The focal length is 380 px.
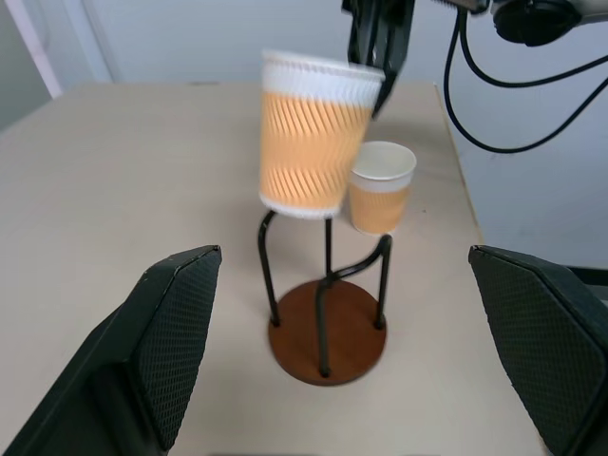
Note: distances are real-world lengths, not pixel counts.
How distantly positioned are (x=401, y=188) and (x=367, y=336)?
143 mm

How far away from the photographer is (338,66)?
201mm

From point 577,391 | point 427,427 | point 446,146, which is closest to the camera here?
point 577,391

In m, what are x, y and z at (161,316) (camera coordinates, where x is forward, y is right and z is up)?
(0.067, -0.026, -0.016)

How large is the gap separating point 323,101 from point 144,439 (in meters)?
0.186

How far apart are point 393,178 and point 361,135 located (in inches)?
4.79

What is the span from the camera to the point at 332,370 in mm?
293

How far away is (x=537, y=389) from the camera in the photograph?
7.3 cm

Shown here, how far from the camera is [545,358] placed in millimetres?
70

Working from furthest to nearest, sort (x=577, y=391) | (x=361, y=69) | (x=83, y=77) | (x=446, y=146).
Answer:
(x=83, y=77), (x=446, y=146), (x=361, y=69), (x=577, y=391)

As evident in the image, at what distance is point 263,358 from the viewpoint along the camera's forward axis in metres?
0.313

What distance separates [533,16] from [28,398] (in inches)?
19.50

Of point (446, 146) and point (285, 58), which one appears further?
point (446, 146)

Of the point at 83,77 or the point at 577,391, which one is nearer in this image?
the point at 577,391

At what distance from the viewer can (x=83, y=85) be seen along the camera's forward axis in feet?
2.638

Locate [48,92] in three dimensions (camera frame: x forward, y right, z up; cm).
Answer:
(94.2, -65.1, 34.7)

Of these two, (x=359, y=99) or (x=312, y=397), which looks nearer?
(x=359, y=99)

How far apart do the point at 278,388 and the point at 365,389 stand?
0.068m

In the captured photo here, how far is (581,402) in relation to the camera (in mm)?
61

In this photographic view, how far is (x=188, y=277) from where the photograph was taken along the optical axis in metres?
0.081

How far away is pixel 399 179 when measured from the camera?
13.74 inches

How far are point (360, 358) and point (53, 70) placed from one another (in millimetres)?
1029

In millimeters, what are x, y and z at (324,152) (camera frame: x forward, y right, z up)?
(228, 12, 46)
